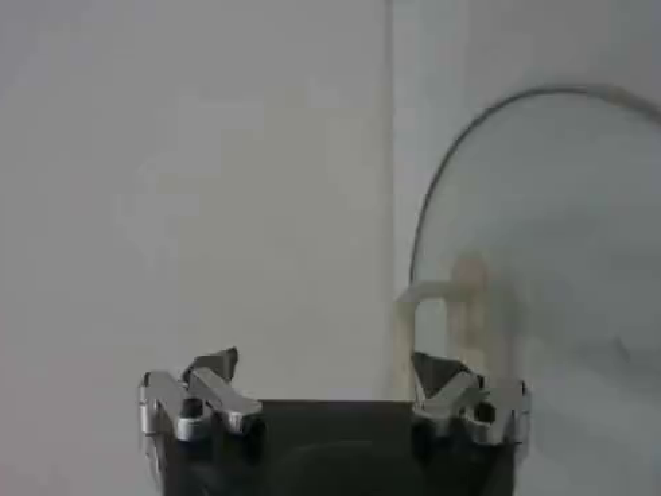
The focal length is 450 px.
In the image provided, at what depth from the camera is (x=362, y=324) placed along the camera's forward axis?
1.515 feet

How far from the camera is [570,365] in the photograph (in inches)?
8.76

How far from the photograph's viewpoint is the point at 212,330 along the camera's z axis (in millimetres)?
431

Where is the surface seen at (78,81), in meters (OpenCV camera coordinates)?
(-0.228, -0.151, 0.387)

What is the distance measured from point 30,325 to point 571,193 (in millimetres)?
445

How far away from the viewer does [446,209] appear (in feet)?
1.116

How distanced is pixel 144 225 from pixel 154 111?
0.351 ft

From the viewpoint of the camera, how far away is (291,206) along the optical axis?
17.20 inches

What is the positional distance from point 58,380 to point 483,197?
0.407 metres

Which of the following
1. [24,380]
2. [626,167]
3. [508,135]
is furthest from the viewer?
[24,380]

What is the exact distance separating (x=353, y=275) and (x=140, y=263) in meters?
0.209

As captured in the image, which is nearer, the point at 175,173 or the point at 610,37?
the point at 610,37

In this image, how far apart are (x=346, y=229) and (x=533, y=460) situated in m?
0.259

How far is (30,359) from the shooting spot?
0.399 m

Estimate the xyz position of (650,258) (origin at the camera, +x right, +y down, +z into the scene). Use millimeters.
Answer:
(123, 4, 178)

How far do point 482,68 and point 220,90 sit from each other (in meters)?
0.241

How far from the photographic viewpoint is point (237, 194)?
0.425m

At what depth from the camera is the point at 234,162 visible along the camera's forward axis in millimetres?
422

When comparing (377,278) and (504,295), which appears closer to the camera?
(504,295)

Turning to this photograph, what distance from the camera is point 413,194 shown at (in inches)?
15.87

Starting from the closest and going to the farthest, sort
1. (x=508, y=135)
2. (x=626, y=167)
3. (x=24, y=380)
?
(x=626, y=167), (x=508, y=135), (x=24, y=380)

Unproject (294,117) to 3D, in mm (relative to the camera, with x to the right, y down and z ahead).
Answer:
(-36, -126, 430)

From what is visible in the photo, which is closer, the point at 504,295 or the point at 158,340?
the point at 504,295
